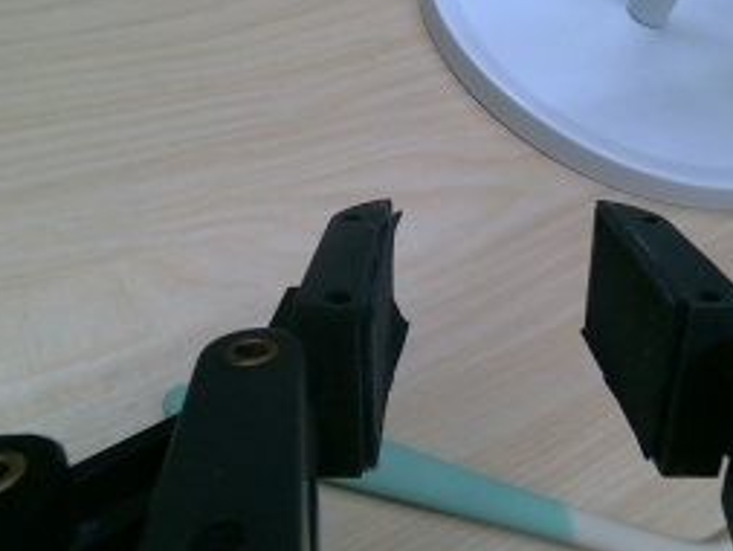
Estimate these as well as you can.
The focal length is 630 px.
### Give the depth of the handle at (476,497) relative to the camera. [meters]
0.160 m

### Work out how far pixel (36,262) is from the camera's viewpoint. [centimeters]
18.5 cm

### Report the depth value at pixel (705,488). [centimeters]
17.3 cm

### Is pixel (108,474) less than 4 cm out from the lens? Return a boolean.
false

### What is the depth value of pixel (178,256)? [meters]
0.192 m

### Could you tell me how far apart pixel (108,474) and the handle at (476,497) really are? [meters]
0.111 m

